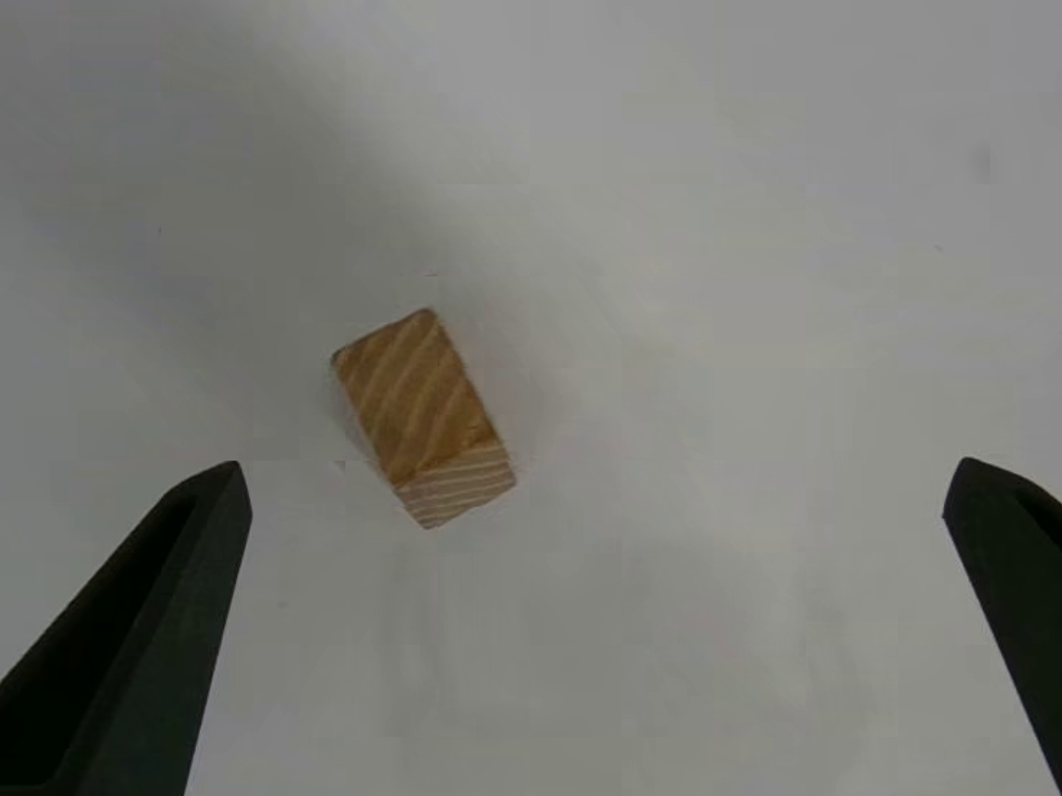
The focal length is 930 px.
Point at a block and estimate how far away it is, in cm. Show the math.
Position in the image: (423, 419)
Opposite edges: (379, 330), (467, 509)
Apparent span = sqrt((467 - 379)^2 + (509 - 330)^2) = 199 px
Physical span: about 4.6 cm
Distance from the camera = focal length * physical span / apparent span = 930 * 4.6 / 199 = 21.5 cm
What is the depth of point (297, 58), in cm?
17.9
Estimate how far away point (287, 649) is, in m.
0.231
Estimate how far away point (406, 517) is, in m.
0.225
